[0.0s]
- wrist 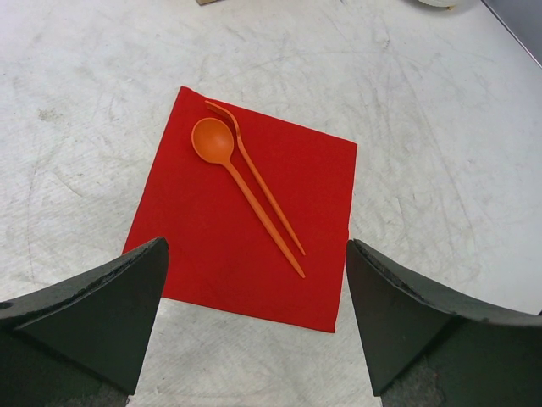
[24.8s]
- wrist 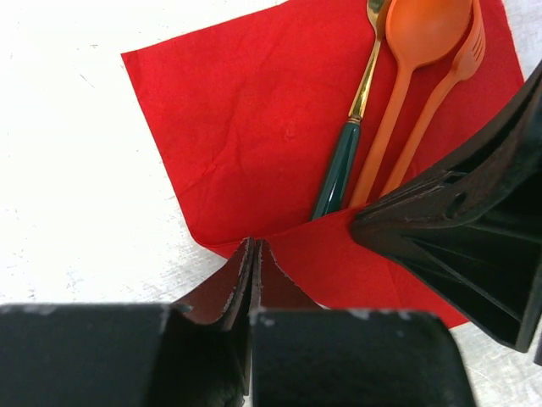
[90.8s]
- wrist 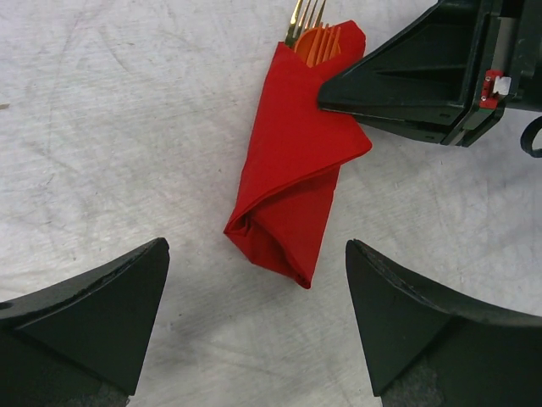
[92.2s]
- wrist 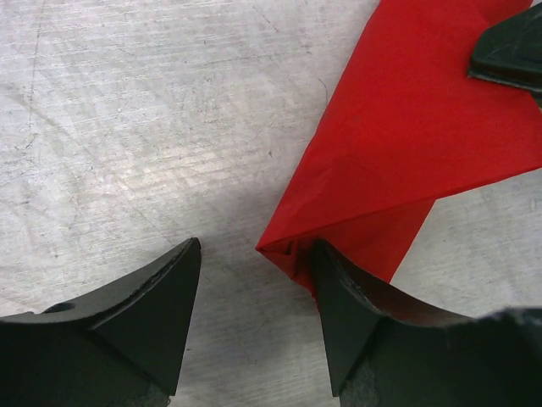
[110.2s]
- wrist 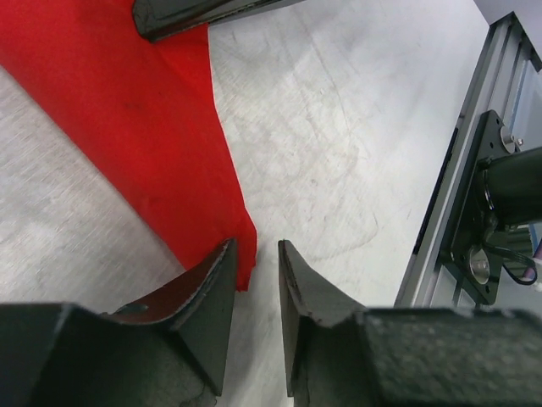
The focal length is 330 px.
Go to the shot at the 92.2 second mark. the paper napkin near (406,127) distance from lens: 4.7 inches
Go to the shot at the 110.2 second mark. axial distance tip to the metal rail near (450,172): 4.9 inches
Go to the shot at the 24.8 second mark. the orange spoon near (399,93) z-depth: 6.8 inches
